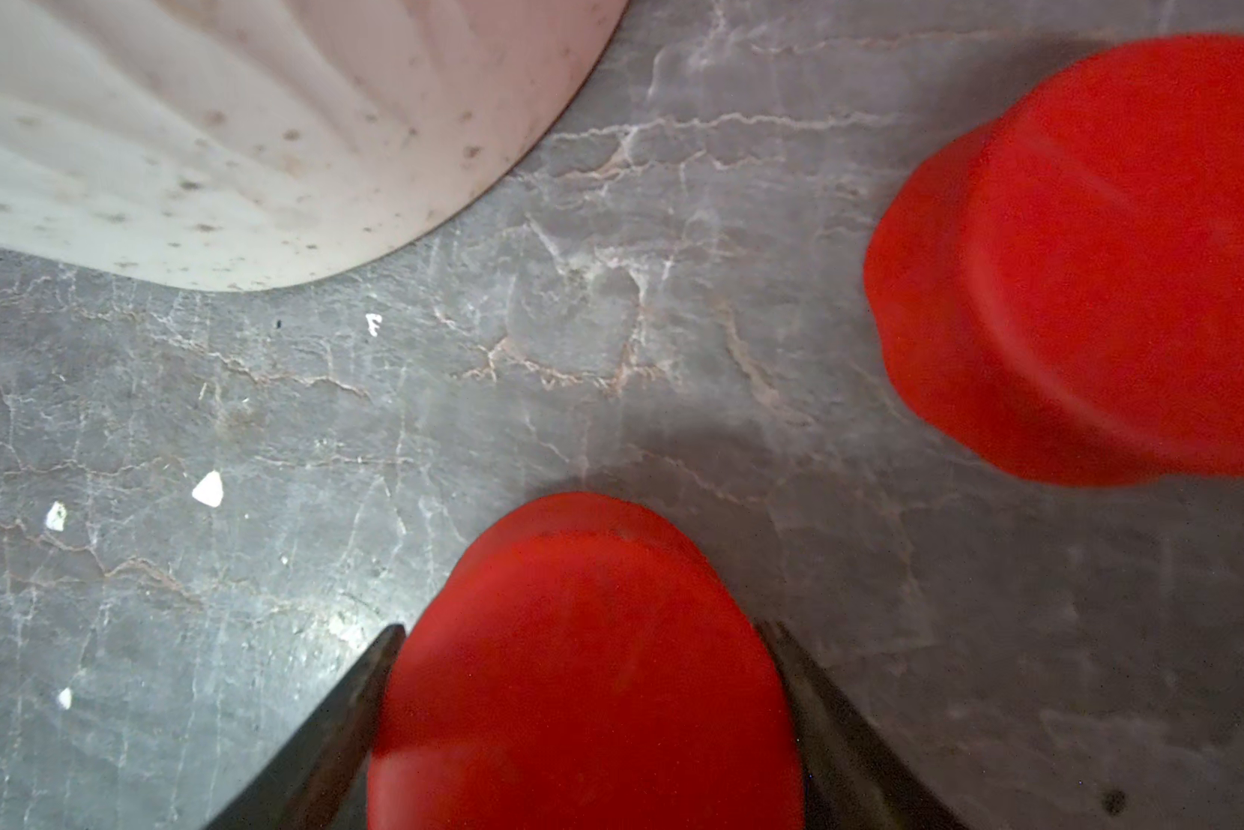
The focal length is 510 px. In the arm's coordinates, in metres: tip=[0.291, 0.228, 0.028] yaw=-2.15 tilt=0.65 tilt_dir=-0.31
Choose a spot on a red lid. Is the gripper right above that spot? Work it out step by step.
Red lid: at (586, 693)
Spot straight below the gripper: (578, 658)
Error right in the image ≈ 0.005 m
Error up in the image ≈ 0.005 m (measured in the arm's xy plane; from this camera angle, the point appears below the landing spot)
Image right, in the arm's axes = (cos(yaw), sin(yaw)) = (cos(-2.15), sin(-2.15)) = (-0.547, -0.837)
Image up, in the arm's axes = (-sin(yaw), cos(yaw)) = (0.837, -0.547)
Move = error right × image right + error up × image up = 0.005 × (-0.547, -0.837) + 0.005 × (0.837, -0.547) = (0.001, -0.007) m
Target = tip + move = (0.291, 0.228) + (0.001, -0.007) = (0.292, 0.221) m
Distance to move = √(0.001² + (-0.007)²) = 0.007 m
Lined up (within 0.02 m)? 0.007 < 0.02, so yes
